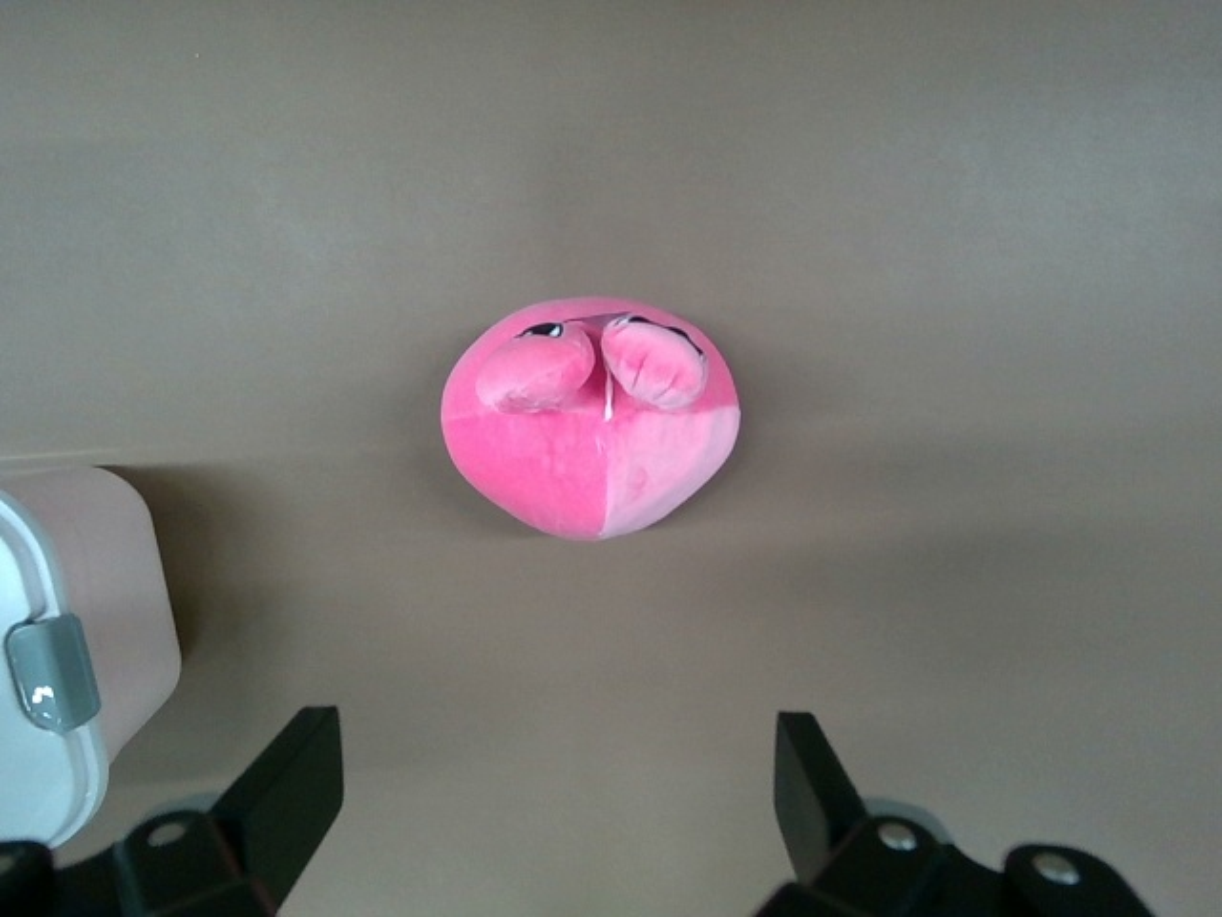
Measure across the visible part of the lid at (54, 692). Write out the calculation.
Actual size: about 17.4 cm
Edge pixels: (54, 554), (54, 845)
Size in the image = 845 - 554 = 291 px
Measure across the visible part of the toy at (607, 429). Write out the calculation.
Actual size: about 15.5 cm
Edge pixels: (500, 322), (681, 503)
Size in the image = sqrt((681 - 500)^2 + (503 - 322)^2) = 256 px
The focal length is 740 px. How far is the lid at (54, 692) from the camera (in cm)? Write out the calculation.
Distance from the camera = focal length * actual size / size in the image = 740 * 17.4 / 291 = 44.2 cm
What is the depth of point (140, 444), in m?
0.539
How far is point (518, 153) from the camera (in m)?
0.503
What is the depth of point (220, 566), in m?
0.558
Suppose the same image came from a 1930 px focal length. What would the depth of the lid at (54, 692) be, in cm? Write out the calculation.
Distance from the camera = focal length * actual size / size in the image = 1930 * 17.4 / 291 = 115.4 cm
